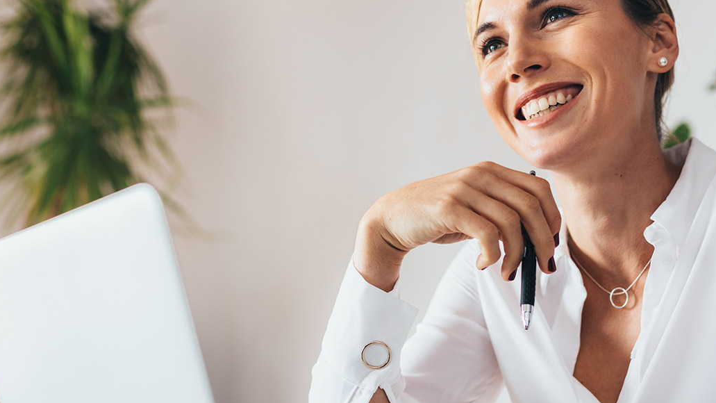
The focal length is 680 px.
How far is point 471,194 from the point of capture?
27.3 inches

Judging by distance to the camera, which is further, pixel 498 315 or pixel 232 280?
pixel 232 280

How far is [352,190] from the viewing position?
8.02 feet

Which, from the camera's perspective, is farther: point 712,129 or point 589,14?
point 712,129

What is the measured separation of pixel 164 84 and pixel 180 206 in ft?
1.65

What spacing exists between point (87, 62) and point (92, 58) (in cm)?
18

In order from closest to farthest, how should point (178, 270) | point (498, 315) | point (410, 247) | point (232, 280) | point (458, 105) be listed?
1. point (178, 270)
2. point (410, 247)
3. point (498, 315)
4. point (458, 105)
5. point (232, 280)

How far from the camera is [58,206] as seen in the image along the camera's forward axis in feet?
7.44

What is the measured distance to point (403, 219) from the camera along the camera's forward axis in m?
0.74

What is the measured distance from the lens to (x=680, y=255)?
2.60 ft

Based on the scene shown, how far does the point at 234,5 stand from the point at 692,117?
5.92ft

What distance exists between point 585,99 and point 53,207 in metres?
1.91

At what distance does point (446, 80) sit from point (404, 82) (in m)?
0.16

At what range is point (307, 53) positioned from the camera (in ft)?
8.53

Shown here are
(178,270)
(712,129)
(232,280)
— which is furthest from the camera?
(232,280)

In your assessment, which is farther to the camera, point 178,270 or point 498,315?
point 498,315

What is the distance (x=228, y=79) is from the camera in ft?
9.15

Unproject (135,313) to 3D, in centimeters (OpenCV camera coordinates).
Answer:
(-19, 9, 59)

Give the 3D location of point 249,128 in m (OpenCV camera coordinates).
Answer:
(-0.42, -0.29, 2.71)

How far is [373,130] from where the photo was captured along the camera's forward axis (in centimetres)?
242

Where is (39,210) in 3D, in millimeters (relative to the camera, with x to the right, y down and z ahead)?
(-1000, 27, 2218)

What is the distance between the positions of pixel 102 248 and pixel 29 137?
229 centimetres

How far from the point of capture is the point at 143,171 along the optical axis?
2.83 meters
